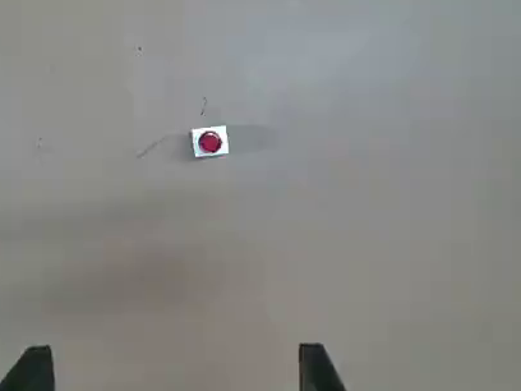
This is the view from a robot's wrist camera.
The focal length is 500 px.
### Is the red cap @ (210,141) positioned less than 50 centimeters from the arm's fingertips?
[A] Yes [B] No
[A]

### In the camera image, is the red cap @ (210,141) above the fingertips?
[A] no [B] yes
[B]

